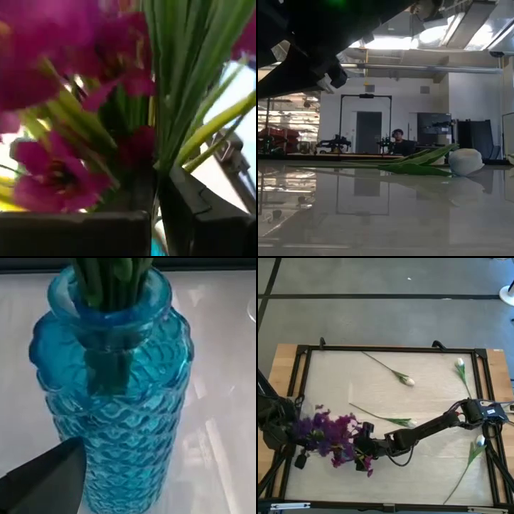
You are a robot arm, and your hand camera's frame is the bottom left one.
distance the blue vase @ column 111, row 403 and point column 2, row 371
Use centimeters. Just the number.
18.9
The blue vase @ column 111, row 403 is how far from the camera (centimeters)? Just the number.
10.0
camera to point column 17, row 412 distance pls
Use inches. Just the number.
9.3
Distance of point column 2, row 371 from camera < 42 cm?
yes
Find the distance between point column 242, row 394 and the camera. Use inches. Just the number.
9.6
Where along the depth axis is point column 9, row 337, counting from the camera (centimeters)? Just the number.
28.9
